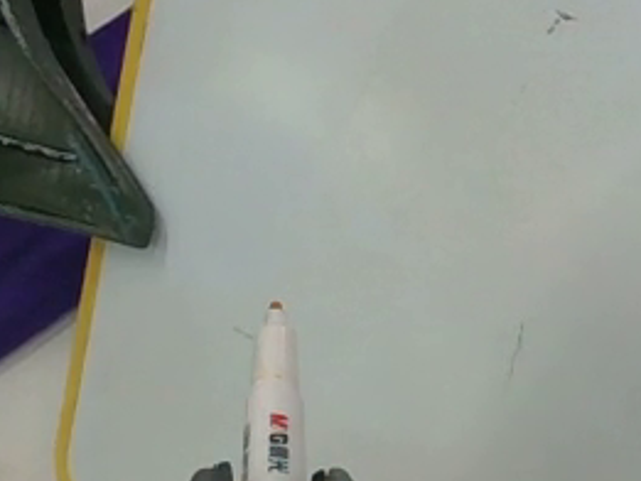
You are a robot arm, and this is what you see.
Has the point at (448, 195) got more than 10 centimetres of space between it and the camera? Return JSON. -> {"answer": true}
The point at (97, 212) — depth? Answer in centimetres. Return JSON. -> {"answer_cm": 35.5}
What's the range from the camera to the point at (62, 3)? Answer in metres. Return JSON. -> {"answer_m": 0.380}
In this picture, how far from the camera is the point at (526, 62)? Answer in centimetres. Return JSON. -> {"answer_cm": 28.8}
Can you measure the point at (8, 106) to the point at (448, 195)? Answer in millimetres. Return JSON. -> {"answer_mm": 150}
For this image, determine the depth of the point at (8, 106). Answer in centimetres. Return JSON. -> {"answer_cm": 35.3}
